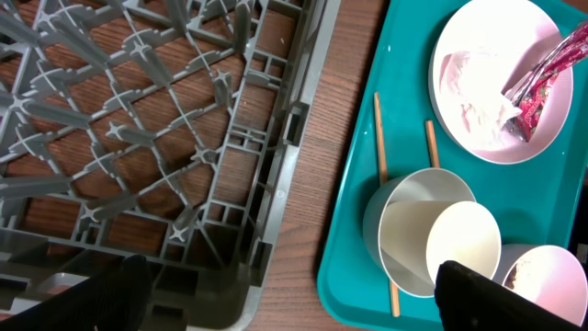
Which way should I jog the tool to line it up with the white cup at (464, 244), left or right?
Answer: right
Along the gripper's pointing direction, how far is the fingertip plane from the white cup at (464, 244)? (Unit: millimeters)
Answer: 112
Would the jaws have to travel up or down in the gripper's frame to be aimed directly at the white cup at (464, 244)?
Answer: down
